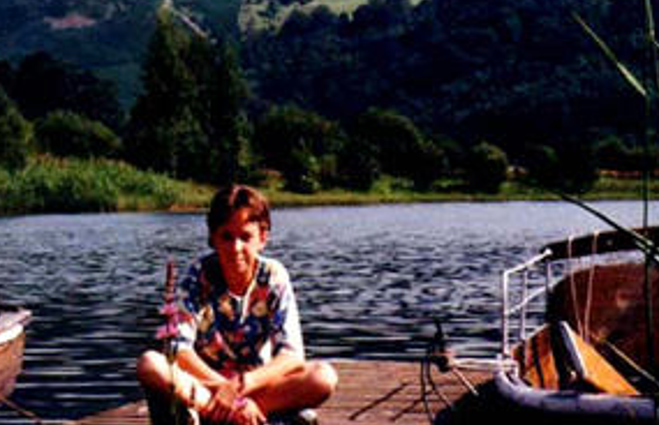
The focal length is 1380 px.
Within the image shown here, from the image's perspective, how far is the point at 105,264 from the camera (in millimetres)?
30952

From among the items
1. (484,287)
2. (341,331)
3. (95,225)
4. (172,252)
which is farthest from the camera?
(95,225)

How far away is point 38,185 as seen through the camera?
53440mm

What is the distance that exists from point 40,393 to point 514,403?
8199mm

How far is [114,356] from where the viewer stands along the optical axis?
17256 millimetres

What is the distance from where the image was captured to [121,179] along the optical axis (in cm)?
5803

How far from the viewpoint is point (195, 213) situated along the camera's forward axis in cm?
5909

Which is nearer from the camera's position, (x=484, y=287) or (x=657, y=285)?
(x=657, y=285)

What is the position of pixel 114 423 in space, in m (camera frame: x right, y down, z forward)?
(-1.47, 1.45, 9.33)

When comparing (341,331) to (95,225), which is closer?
(341,331)

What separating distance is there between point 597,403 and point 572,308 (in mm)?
2904

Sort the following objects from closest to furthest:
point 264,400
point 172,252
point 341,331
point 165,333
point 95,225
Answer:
point 165,333
point 264,400
point 341,331
point 172,252
point 95,225

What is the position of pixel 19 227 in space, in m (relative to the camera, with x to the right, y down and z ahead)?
(-10.25, 0.50, 44.98)

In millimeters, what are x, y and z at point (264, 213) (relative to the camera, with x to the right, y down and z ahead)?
(-365, 7, 7740)

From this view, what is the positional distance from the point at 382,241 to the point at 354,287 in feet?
49.6

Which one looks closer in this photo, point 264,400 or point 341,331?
point 264,400

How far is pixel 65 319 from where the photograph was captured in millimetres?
21052

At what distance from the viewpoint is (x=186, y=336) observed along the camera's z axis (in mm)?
7678

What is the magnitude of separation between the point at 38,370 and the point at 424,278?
13.2 meters

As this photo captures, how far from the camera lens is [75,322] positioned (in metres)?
20.8

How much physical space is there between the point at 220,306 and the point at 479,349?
929 centimetres

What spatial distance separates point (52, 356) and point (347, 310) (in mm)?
6212

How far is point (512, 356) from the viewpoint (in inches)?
350
